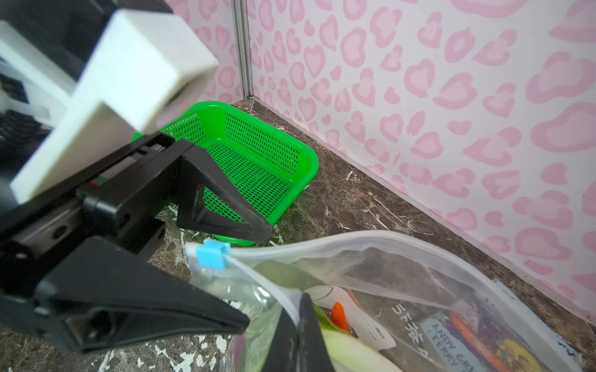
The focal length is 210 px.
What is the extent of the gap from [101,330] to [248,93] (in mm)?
823

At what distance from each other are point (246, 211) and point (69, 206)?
0.278 ft

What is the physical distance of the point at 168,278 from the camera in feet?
0.293

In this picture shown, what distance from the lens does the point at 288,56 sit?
0.620 m

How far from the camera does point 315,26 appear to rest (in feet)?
1.703

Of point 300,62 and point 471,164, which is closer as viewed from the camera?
point 471,164

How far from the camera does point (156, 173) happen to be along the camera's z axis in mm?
116

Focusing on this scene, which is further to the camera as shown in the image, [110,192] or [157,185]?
[157,185]

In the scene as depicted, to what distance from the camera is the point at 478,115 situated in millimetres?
381

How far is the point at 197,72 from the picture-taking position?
74 millimetres

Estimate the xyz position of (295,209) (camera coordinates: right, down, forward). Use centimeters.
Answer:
(-0.3, 4.8, 48.3)

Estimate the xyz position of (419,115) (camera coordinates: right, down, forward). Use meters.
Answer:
(0.265, -0.145, 0.449)

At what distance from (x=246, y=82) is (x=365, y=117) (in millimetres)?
479

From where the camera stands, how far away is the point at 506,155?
380 mm

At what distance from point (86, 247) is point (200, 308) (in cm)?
4.9

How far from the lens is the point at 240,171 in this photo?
53.7 centimetres

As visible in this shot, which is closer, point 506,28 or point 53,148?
point 53,148
